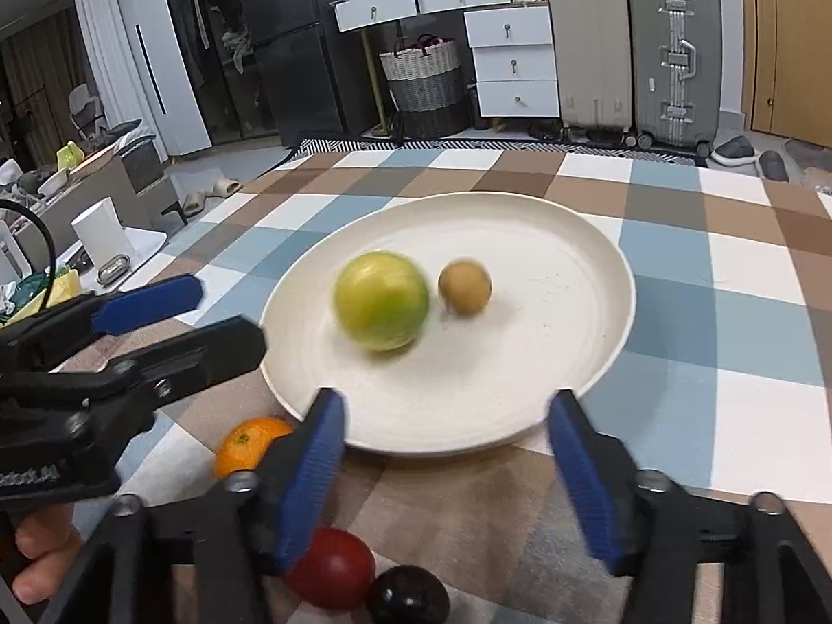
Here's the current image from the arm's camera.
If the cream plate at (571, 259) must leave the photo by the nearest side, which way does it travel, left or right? right
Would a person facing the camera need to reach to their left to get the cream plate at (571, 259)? yes
